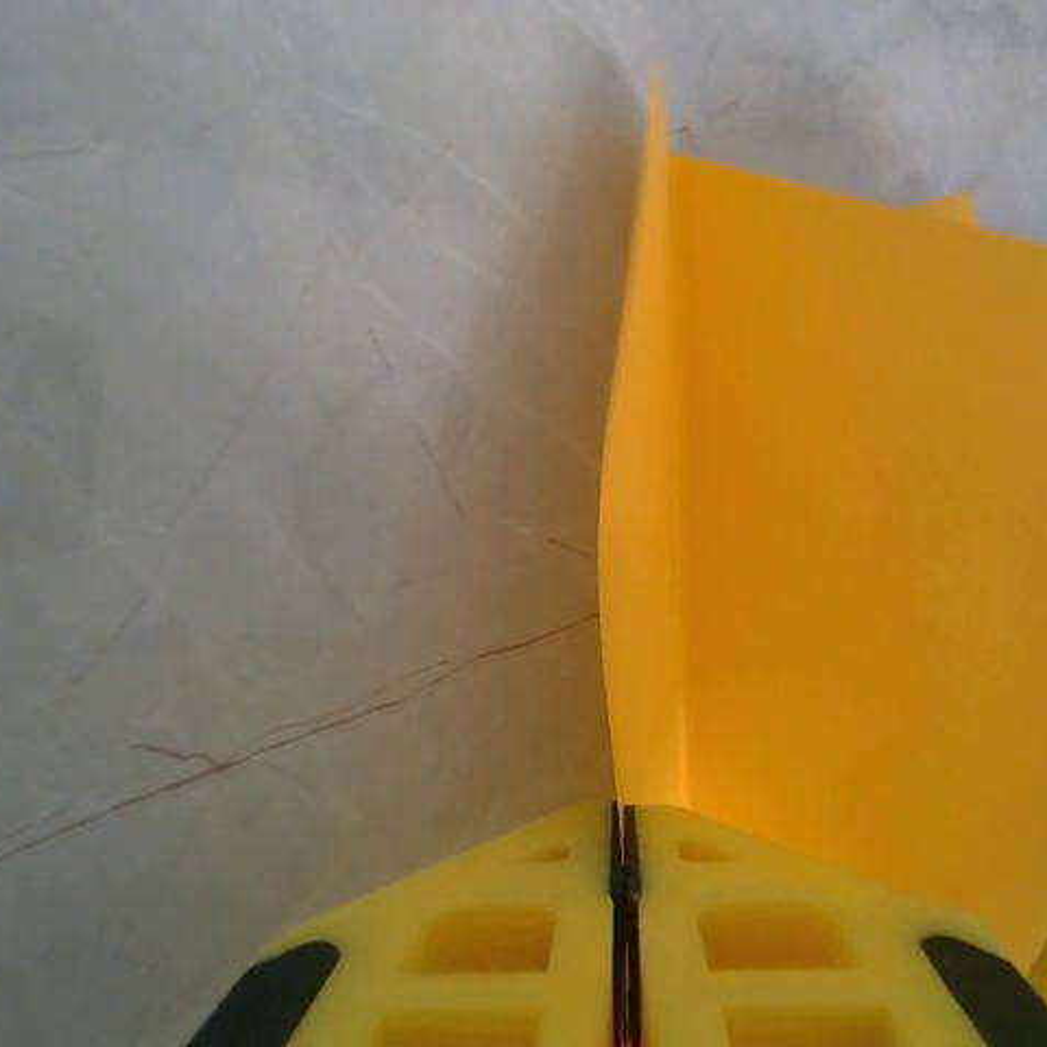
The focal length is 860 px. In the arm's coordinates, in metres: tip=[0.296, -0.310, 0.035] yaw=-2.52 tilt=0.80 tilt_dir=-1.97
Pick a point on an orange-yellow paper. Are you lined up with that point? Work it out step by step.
Orange-yellow paper: pixel (952, 485)
Spot straight below the gripper: (540, 808)
Offset right in the picture ≈ 0.044 m
Offset up in the picture ≈ 0.040 m
Picture right, in the arm's axes = (cos(yaw), sin(yaw)) = (cos(-2.52), sin(-2.52)) = (-0.813, -0.582)
Picture up, in the arm's axes = (-sin(yaw), cos(yaw)) = (0.582, -0.813)
Move = offset right · picture right + offset up · picture up = 0.044 · (-0.813, -0.582) + 0.040 · (0.582, -0.813) = (-0.012, -0.058) m
New position = tip + move = (0.296, -0.310) + (-0.012, -0.058) = (0.284, -0.368) m
Distance to move = √((-0.012)² + (-0.058)²) = 0.059 m
Lined up (within 0.02 m)? 0.059 ≥ 0.02, so no
